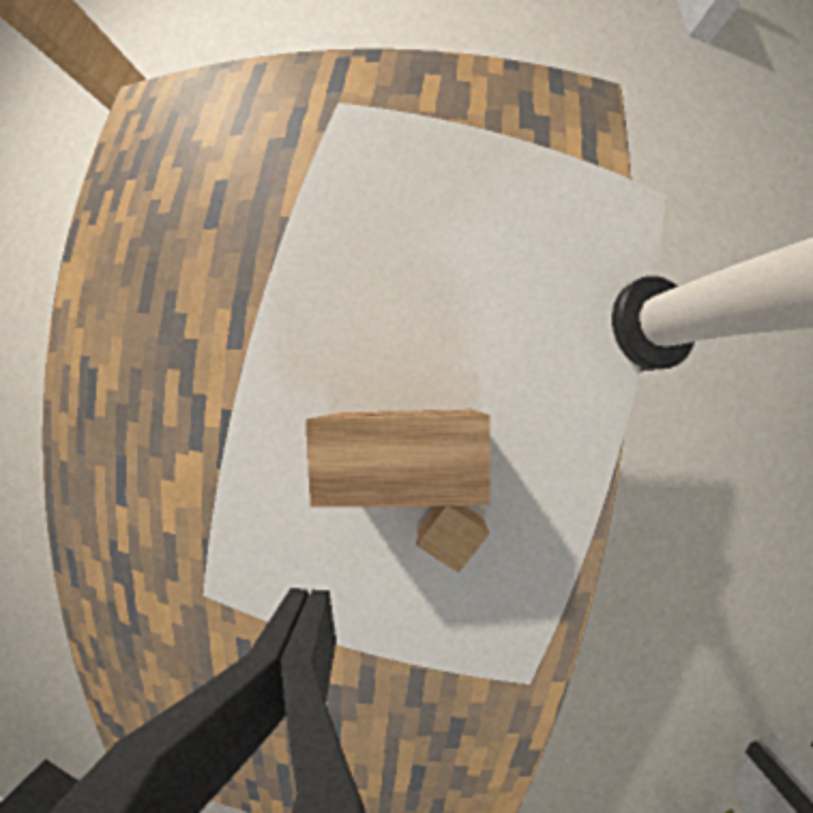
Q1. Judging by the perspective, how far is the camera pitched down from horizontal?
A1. 87 deg

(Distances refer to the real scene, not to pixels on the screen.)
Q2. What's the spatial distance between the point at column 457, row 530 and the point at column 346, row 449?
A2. 0.123 metres

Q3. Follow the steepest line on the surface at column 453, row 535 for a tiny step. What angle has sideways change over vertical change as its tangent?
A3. 90 deg

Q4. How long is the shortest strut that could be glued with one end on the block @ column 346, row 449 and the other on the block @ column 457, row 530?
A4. 0.016 metres

